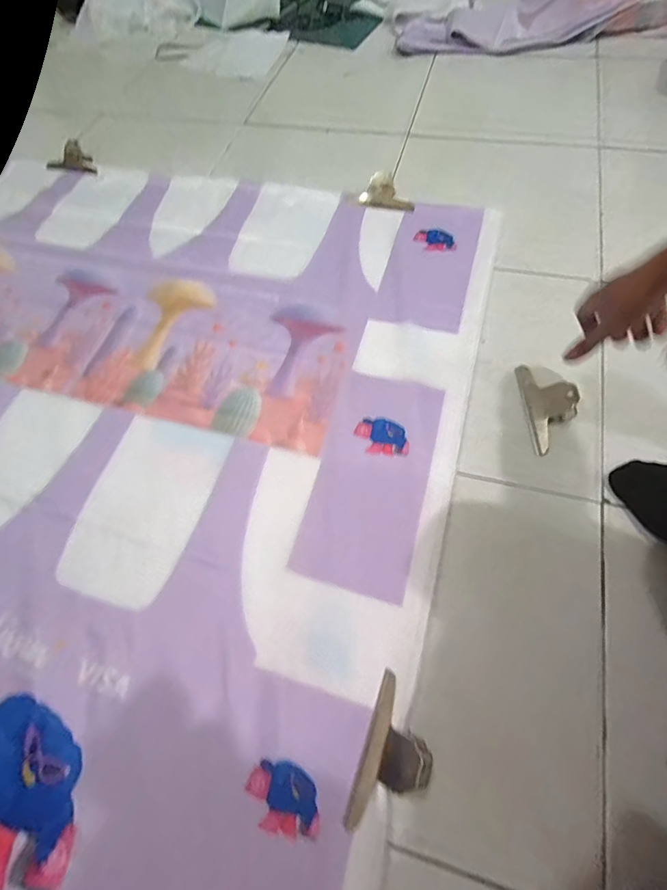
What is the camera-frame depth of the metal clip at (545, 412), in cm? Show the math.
Edge pixels: (519, 365), (545, 455)
Physical size across the line of sight ≈ 13.1 cm
Apparent size = √((545 - 519)² + (455 - 365)²) = 94 px
Focal length ≈ 420 px
Distance = focal length × physical size / apparent size = 420 × 13.1 / 94 = 58.5 cm
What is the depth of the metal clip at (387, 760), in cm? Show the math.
Edge pixels: (394, 673), (349, 832)
Physical size across the line of sight ≈ 16.4 cm
Apparent size = √((394 - 349)² + (832 - 673)²) = 165 px
Distance = focal length × physical size / apparent size = 420 × 16.4 / 165 = 41.7 cm
